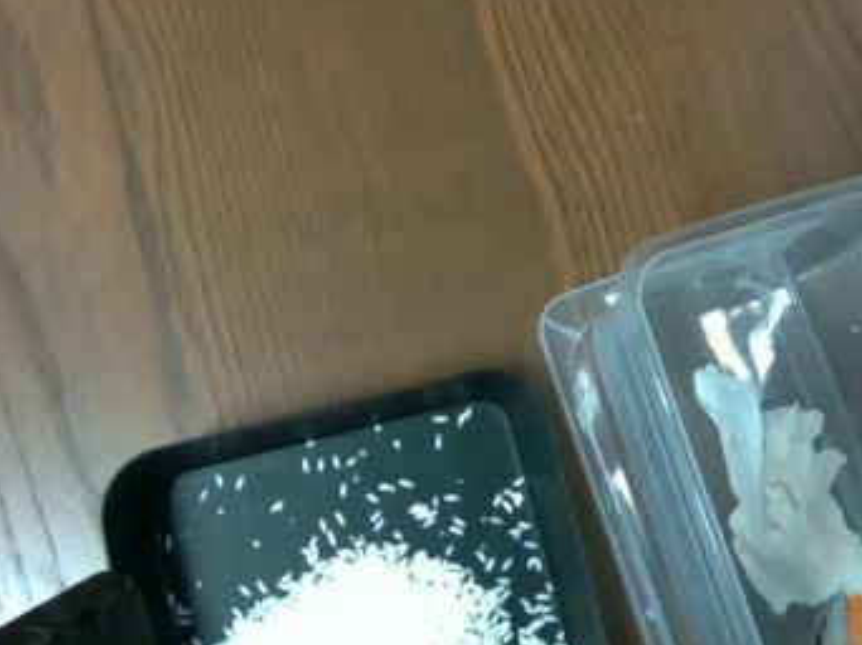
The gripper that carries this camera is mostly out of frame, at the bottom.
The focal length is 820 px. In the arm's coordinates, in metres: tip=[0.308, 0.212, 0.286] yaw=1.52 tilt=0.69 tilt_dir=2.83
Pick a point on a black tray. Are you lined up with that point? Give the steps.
Black tray: at (160, 512)
Spot straight below the gripper: (371, 527)
Error right in the image ≈ -0.092 m
Error up in the image ≈ 0.005 m
Image right, in the arm's axes = (cos(yaw), sin(yaw)) = (cos(1.52), sin(1.52)) = (0.051, 0.999)
Image up, in the arm's axes = (-sin(yaw), cos(yaw)) = (-0.999, 0.051)
Move = error right × image right + error up × image up = -0.092 × (0.051, 0.999) + 0.005 × (-0.999, 0.051) = (-0.010, -0.092) m
New position = tip + move = (0.308, 0.212) + (-0.010, -0.092) = (0.298, 0.120) m
Distance to move = √((-0.010)² + (-0.092)²) = 0.093 m
Lined up (within 0.02 m)? 0.093 ≥ 0.02, so no
